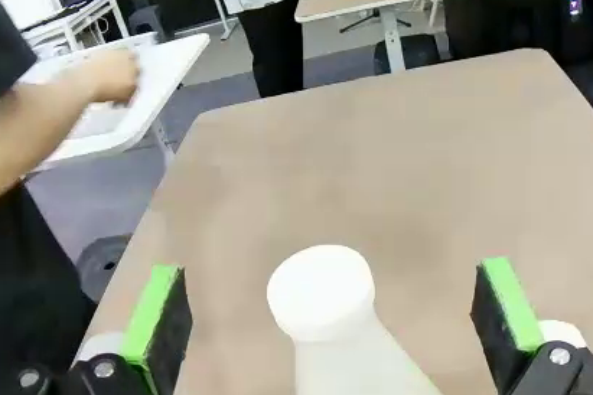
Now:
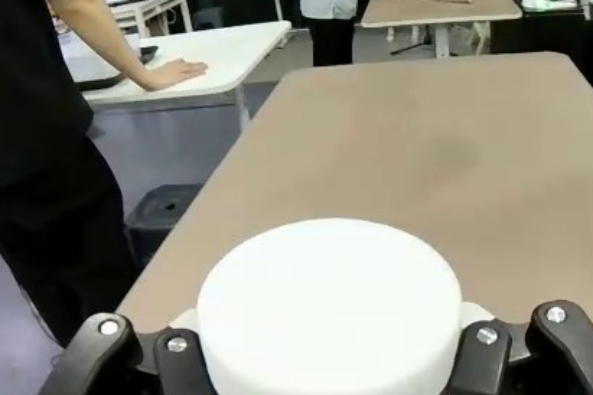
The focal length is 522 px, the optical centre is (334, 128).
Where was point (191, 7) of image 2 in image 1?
[125, 11]
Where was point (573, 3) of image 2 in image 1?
out of view
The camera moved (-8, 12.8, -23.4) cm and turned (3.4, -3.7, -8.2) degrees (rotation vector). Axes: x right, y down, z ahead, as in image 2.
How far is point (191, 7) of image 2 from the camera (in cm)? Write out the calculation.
In image 1: (125, 11)
Lens distortion: too large to triangulate
Estimated depth ≈ 544.7 cm
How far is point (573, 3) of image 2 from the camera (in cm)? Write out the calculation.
In image 1: out of view, so can't triangulate
Estimated depth ≈ 185.2 cm
